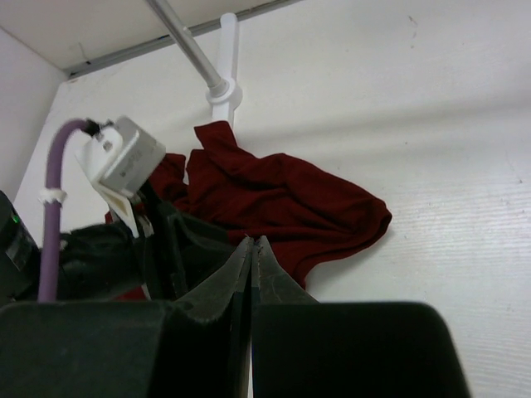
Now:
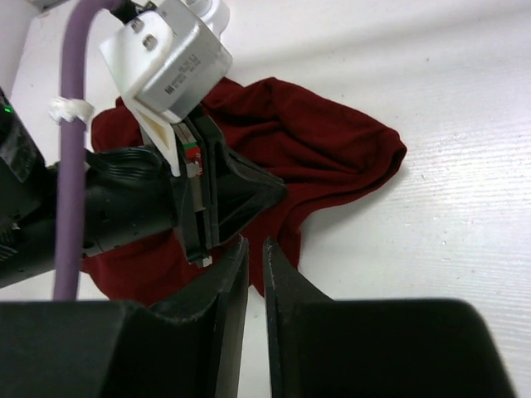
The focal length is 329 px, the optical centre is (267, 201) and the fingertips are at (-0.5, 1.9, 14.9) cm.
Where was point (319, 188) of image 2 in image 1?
[321, 245]
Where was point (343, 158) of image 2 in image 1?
[340, 221]
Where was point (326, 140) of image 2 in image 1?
[326, 206]
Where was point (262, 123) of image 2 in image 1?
[272, 189]
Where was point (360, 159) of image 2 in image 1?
[354, 222]
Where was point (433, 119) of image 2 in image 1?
[412, 191]
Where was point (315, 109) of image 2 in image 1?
[317, 180]
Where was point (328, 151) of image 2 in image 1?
[328, 214]
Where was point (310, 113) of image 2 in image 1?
[313, 183]
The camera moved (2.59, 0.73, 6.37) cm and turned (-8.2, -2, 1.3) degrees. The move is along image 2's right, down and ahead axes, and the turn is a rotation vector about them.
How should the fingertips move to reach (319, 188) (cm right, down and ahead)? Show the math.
In image 1: (321, 245)
Lens distortion: small
With the camera's turn undone = (321, 245) rotated by (8.2, 2, -1.3) degrees = (333, 196)
Shift in x = 333 - 319 = 14 px
Pixels from centre = 333 - 267 = 66 px
Depth = (focal length * move right - pixels from centre * move ahead) / shift = (329 * 2.59 - 66 * 6.37) / 14 = (852.11 - 420.42) / 14 = 431.69 / 14 = 30.8 cm
Right of the camera = (x - centre x) * depth / focal length = (319 - 267) * 30.8 / 329 = 4.9 cm
Down from the camera = (y - centre y) * depth / focal length = (188 - 201) * 30.8 / 329 = -1.2 cm
From the fingertips = (right, down, depth) - fingertips = (4.9, -1.2, 30.8) - (-0.5, 1.9, 14.9) = (5.4, -3.1, 15.9) cm
Between the fingers? no
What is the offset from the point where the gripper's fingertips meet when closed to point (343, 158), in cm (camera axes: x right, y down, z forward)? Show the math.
In image 1: (340, 221)
Lens distortion: small
With the camera's turn undone = (340, 221) rotated by (8.2, 2, -1.3) degrees = (352, 172)
Shift in y = 172 - 158 = 14 px
Pixels from centre = 172 - 201 = -29 px
Depth = (focal length * move down - pixels from centre * move ahead) / shift = (329 * 0.73 - (-29) * 6.37) / 14 = (240.17 - (-184.73)) / 14 = 424.9 / 14 = 30.3 cm
Right of the camera = (x - centre x) * depth / focal length = (343 - 267) * 30.3 / 329 = 7.0 cm
Down from the camera = (y - centre y) * depth / focal length = (158 - 201) * 30.3 / 329 = -4.0 cm
From the fingertips = (right, down, depth) - fingertips = (7.0, -4.0, 30.3) - (-0.5, 1.9, 14.9) = (7.5, -5.9, 15.4) cm
Between the fingers? no
